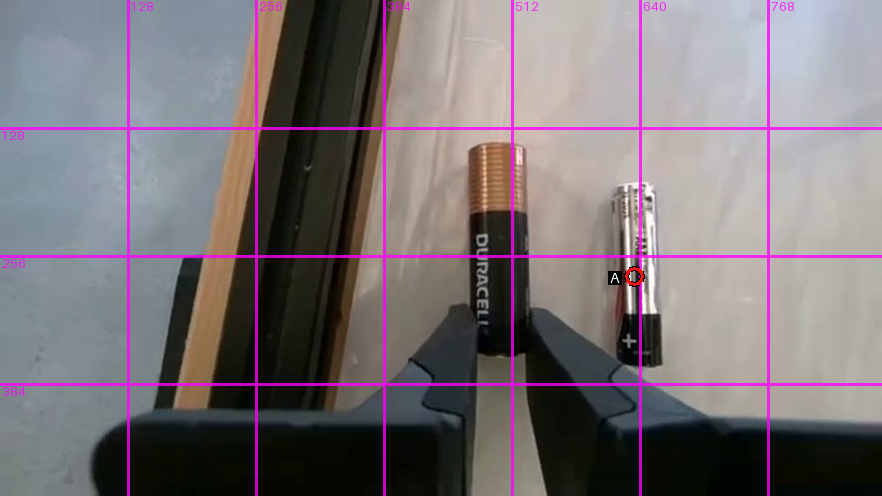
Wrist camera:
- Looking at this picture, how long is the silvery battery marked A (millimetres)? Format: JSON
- {"value_mm": 41}
